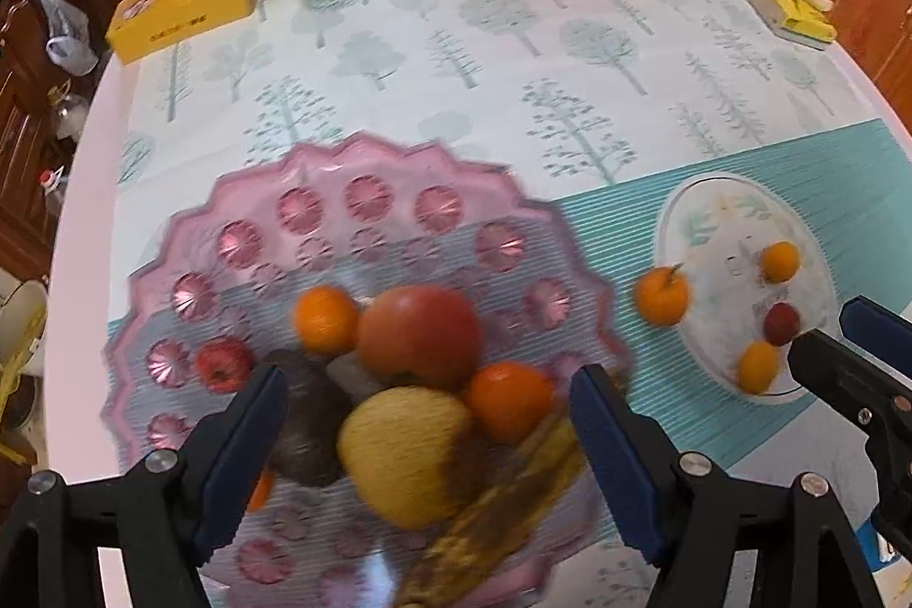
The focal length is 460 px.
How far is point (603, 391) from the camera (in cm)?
9.7
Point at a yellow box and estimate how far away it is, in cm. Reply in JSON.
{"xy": [198, 1], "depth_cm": 41.4}
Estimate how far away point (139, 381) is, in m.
0.210
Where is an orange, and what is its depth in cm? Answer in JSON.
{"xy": [509, 397], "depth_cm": 19.9}
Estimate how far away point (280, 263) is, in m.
0.274
